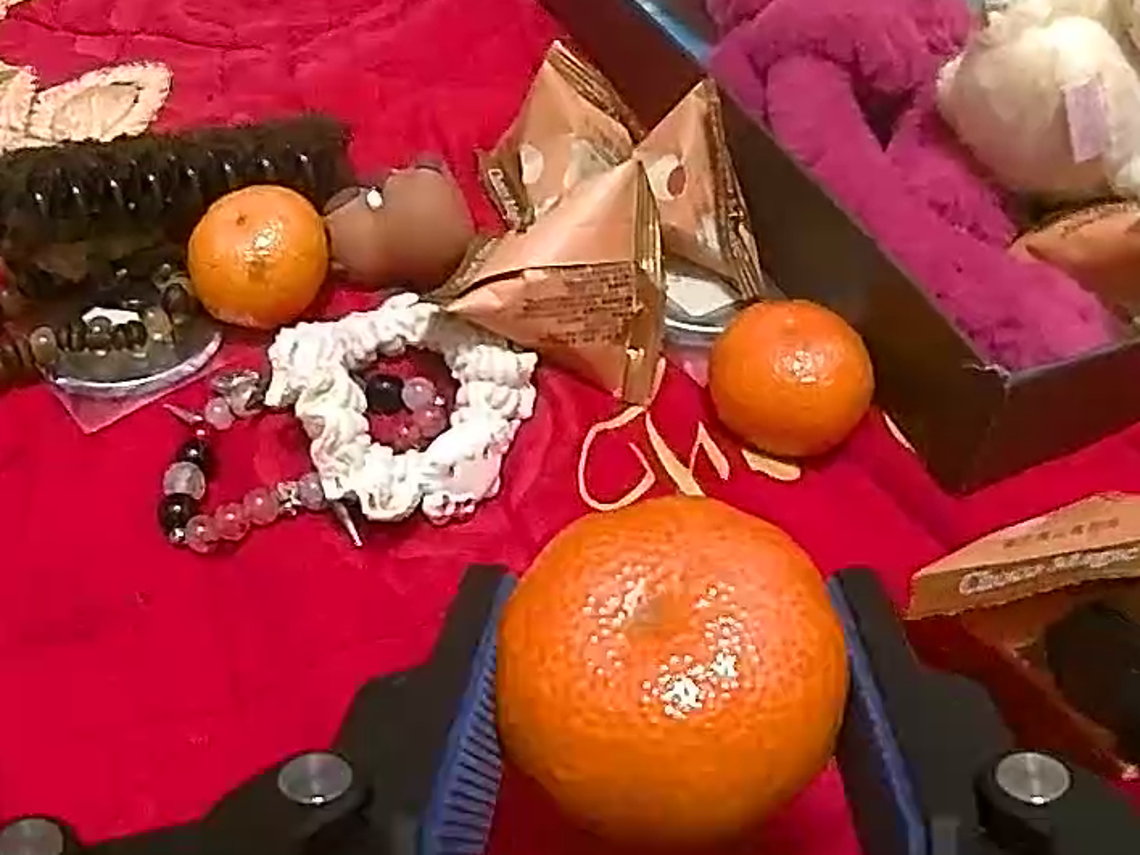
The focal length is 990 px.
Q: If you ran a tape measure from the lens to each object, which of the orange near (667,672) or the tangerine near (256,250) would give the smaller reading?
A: The orange
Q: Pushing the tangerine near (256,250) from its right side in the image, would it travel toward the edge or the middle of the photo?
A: The edge
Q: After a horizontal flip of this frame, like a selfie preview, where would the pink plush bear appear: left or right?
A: Left
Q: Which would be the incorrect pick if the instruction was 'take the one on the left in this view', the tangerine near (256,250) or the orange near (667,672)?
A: The orange
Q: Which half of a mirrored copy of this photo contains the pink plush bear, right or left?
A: Left
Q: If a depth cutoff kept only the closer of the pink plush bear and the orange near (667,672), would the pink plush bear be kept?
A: No
